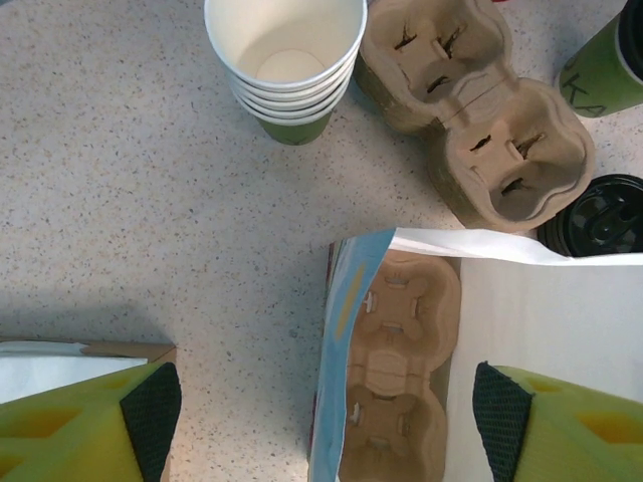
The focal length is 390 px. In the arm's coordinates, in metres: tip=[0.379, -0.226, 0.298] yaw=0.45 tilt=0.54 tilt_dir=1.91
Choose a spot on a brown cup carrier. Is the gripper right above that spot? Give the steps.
Brown cup carrier: pixel (405, 335)
Spot straight below the gripper: (310, 294)
Offset right in the picture ~ 0.086 m
Offset up in the picture ~ -0.036 m
Picture right, in the arm's axes = (cos(yaw), sin(yaw)) = (cos(0.45), sin(0.45)) = (0.900, 0.435)
Picture up, in the arm's axes = (-sin(yaw), cos(yaw)) = (-0.435, 0.900)
Move = offset right * picture right + offset up * picture up = 0.086 * (0.900, 0.435) + (-0.036) * (-0.435, 0.900) = (0.093, 0.005) m
Target = tip + move = (0.379, -0.226) + (0.093, 0.005) = (0.472, -0.221) m
Distance to move = sqrt(0.093**2 + 0.005**2) = 0.093 m
Lined up (within 0.02 m)? 0.093 >= 0.02, so no
